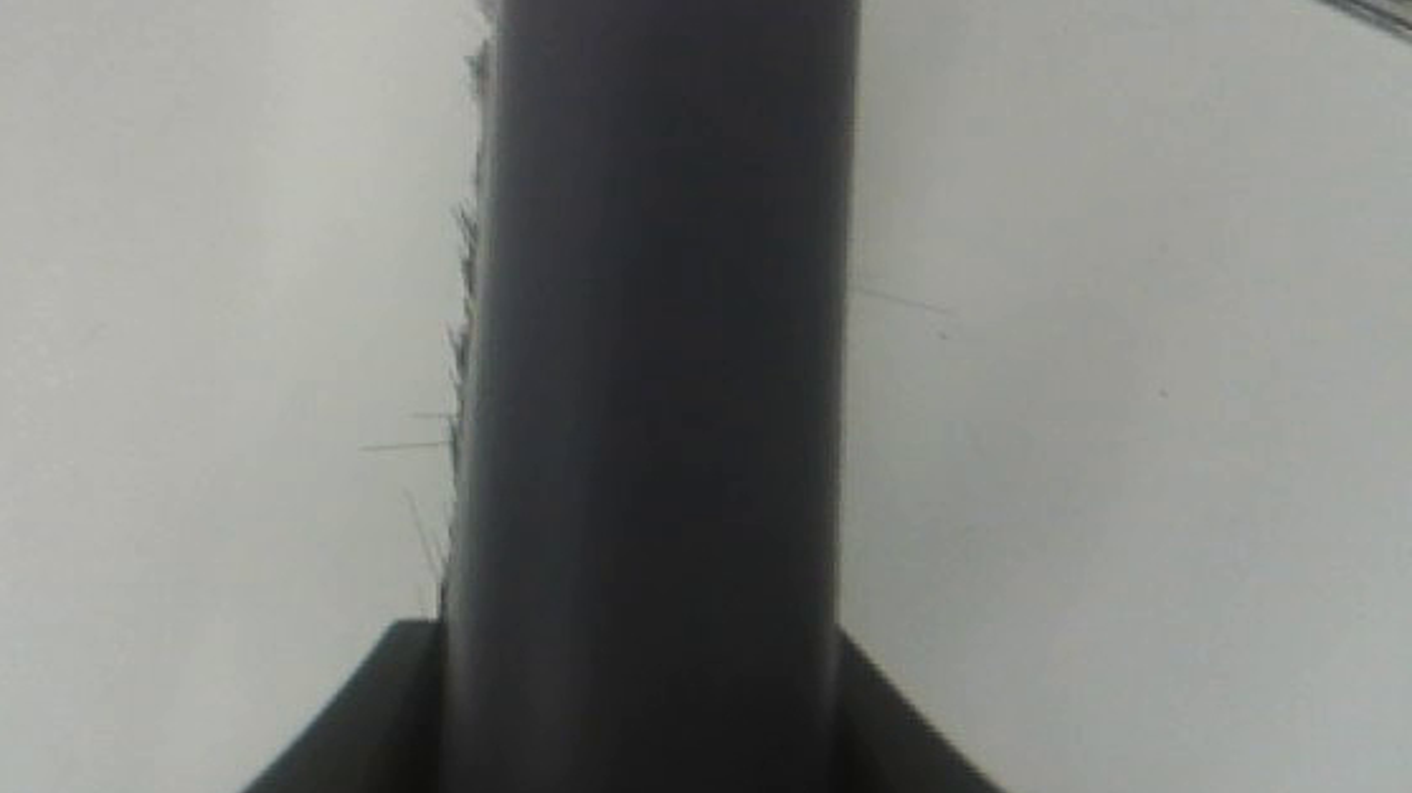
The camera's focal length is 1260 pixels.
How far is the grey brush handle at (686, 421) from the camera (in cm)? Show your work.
Physical size ≈ 3.2 cm
Edge pixels: (469, 413), (838, 427)
Size in pixels = √((838 − 469)² + (427 − 413)²) = 369 px
Depth = focal length × physical size / size in pixels = 1260 × 3.2 / 369 = 10.9 cm
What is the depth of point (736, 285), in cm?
10.6
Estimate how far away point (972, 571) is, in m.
0.269
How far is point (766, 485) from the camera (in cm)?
10.5
